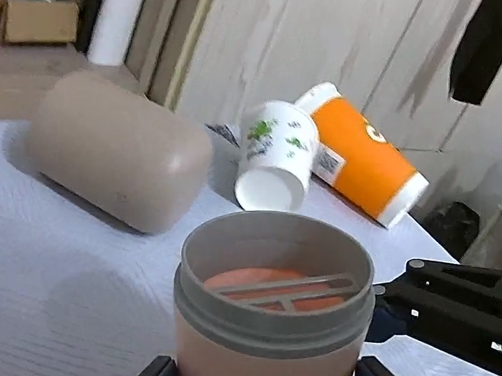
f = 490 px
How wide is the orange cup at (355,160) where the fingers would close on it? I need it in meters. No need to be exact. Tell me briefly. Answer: 0.07 m
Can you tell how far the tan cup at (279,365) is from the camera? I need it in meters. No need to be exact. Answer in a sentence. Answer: That's 0.12 m.
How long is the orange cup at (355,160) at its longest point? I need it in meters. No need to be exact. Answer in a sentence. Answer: I'd say 0.14 m.
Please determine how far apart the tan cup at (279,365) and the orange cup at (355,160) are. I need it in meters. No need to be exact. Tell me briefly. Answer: ~0.33 m
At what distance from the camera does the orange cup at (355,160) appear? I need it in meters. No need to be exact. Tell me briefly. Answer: 0.42 m.
